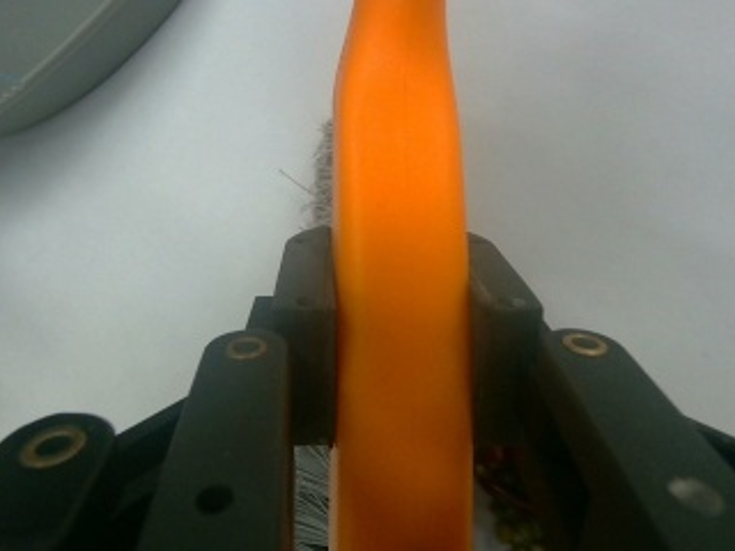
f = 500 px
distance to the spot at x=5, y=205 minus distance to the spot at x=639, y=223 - 6.2 cm
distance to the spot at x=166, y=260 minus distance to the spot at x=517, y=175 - 2.6 cm
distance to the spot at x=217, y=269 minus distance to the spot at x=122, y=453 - 9.6 cm
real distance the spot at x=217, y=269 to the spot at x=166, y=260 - 2.0 cm
